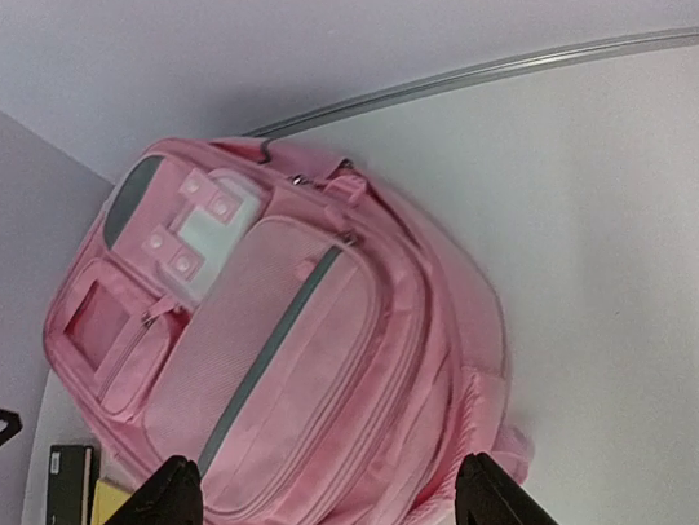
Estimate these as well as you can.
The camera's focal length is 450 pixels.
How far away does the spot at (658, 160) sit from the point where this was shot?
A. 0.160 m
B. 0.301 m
B
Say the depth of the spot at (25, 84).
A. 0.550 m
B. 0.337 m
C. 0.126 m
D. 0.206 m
A
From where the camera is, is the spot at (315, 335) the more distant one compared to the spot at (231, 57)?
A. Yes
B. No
B
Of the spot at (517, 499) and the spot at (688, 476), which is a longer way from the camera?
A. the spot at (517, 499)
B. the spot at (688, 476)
B
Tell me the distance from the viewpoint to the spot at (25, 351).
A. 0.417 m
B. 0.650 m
B
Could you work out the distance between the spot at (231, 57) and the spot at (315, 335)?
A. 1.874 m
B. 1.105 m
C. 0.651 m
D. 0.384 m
D
